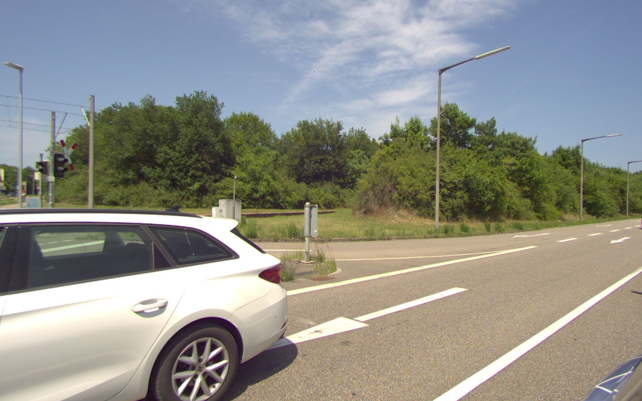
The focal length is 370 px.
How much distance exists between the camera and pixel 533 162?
35.5m

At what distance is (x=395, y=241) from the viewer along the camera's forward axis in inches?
634

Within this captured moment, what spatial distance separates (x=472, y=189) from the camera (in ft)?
90.8

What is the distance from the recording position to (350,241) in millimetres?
16031

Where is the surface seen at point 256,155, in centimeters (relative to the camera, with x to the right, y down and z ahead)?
(-874, -589, 4960)

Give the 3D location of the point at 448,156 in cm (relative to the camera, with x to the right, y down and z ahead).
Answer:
(1114, -367, 3273)

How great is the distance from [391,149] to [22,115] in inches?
965

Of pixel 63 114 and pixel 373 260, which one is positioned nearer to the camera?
pixel 373 260

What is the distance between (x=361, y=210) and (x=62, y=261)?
88.1 feet

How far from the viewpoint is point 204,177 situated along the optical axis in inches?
1622

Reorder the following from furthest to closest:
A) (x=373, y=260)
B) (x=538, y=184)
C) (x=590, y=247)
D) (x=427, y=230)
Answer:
(x=538, y=184)
(x=427, y=230)
(x=590, y=247)
(x=373, y=260)

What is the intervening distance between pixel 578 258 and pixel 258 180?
36424 mm

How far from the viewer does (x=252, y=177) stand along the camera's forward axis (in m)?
43.4

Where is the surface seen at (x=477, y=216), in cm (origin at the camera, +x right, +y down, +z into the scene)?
(1180, 113, 2828)

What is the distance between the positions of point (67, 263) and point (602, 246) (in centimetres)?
1731

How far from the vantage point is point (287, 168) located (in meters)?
55.3

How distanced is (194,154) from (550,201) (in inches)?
1524

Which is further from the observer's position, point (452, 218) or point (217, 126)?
point (217, 126)

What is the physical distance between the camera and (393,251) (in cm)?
1239

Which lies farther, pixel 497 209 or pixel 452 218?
pixel 497 209

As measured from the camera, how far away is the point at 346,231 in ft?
61.1

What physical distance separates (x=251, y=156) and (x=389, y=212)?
79.2 feet

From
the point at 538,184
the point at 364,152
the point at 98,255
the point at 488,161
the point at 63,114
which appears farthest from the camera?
the point at 364,152
